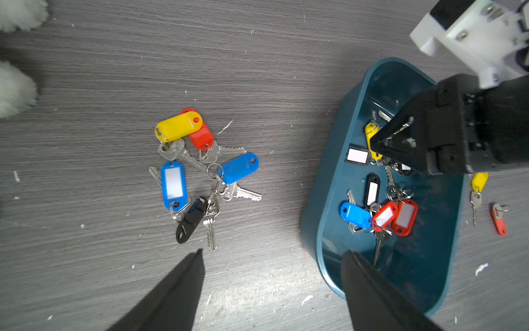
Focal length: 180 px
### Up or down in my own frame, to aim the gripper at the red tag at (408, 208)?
Down.

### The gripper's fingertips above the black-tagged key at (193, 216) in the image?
No.

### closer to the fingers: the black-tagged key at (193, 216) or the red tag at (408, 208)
The black-tagged key.

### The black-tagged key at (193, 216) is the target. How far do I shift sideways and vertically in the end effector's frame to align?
2.9 inches left; 1.7 inches down.

